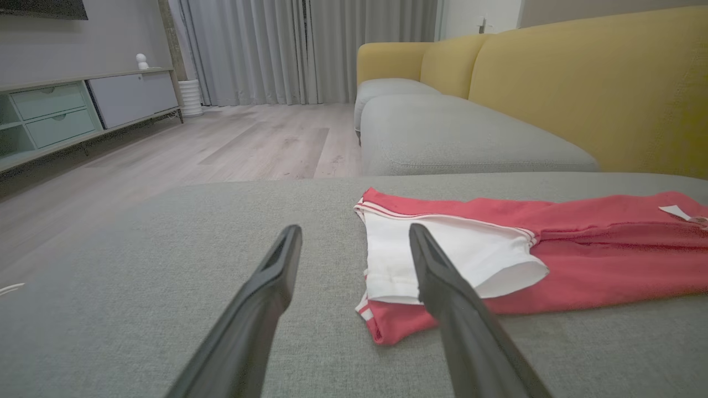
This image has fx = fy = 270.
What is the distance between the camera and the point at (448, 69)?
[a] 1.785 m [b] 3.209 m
[a] 1.785 m
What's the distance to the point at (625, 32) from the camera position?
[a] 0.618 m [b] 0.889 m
[a] 0.618 m
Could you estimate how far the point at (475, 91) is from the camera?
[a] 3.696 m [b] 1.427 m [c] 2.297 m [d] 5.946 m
[b] 1.427 m
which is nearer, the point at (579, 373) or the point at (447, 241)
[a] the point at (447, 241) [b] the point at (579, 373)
[b] the point at (579, 373)
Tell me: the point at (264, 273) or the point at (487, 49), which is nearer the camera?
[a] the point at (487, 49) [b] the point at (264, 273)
[b] the point at (264, 273)
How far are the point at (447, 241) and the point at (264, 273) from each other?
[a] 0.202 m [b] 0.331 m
[a] 0.202 m
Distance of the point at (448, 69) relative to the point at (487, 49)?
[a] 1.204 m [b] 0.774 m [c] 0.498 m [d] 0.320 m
[c] 0.498 m
